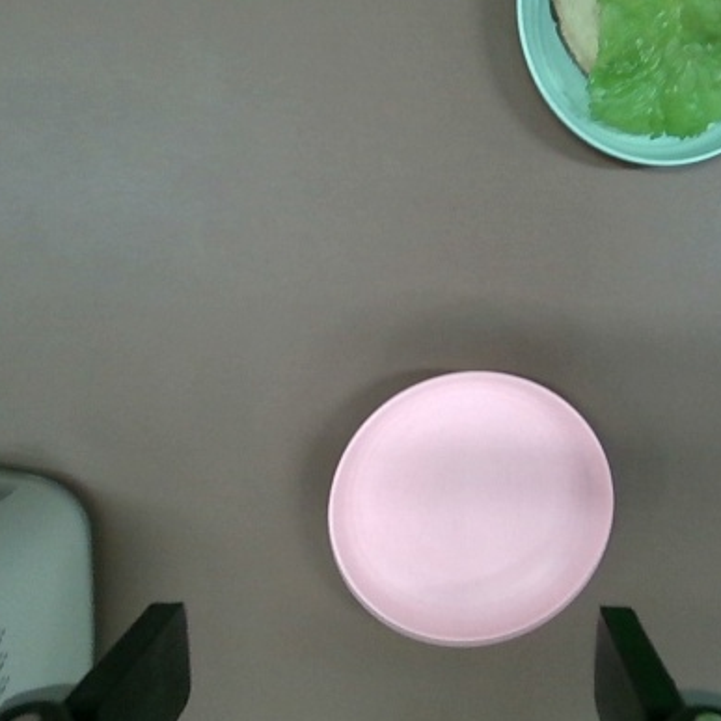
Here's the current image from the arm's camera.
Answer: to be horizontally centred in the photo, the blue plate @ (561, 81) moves left.
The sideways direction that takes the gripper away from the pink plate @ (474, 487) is left.
